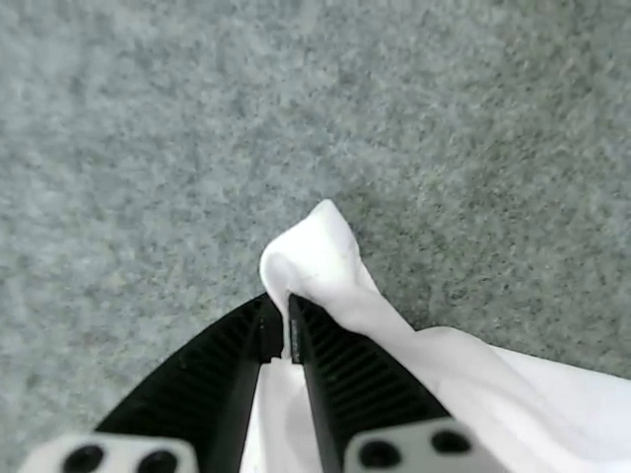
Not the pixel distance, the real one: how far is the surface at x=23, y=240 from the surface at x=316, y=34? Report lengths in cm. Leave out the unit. 9.2
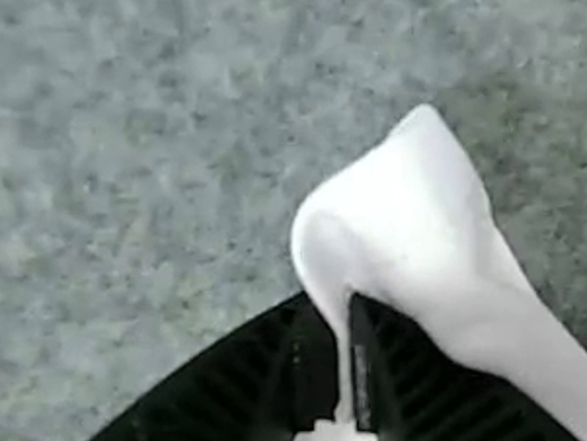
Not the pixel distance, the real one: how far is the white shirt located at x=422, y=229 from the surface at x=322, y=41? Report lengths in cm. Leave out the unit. 2.8
